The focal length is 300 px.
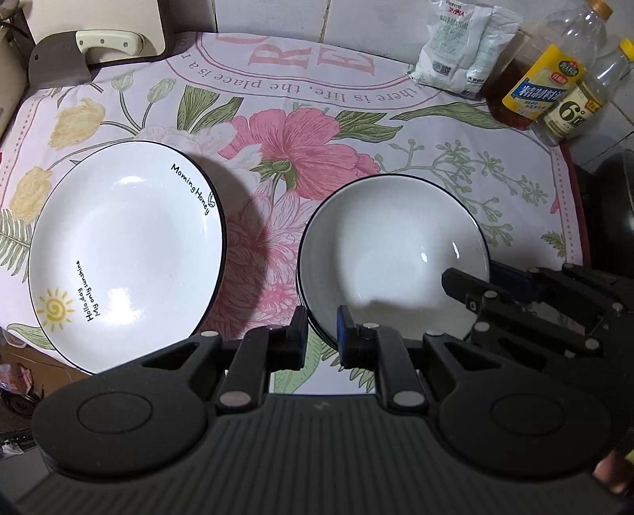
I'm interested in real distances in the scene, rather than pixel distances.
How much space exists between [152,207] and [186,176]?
4.4 cm

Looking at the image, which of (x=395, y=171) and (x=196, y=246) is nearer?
(x=196, y=246)

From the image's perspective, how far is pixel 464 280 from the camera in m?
0.148

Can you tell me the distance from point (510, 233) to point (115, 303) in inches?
16.31

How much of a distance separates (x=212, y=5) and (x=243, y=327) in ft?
1.289

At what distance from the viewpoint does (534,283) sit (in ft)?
0.447

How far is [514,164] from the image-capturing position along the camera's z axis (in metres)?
0.328

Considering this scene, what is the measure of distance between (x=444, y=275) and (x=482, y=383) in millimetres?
110

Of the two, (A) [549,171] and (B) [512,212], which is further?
(A) [549,171]

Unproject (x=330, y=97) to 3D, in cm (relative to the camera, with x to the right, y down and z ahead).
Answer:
(1.2, -16.9, 30.8)

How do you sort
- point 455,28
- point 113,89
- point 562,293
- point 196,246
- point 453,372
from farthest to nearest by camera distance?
point 113,89 → point 455,28 → point 196,246 → point 562,293 → point 453,372

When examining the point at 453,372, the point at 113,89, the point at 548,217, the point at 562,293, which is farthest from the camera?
the point at 548,217

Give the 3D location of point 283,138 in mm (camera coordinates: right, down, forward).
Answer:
(-37, -110, 285)

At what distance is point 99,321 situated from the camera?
0.640 ft

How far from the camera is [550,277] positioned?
12.9 centimetres

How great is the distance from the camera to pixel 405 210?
0.181 meters

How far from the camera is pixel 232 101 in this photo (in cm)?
29.0

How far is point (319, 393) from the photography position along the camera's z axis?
232 millimetres

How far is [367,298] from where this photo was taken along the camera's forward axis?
0.176 metres

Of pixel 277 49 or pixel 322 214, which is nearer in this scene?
pixel 322 214

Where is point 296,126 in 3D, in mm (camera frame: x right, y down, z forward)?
(-25, -125, 290)

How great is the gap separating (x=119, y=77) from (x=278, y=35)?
22.7 cm

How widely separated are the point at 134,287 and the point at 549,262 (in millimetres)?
464
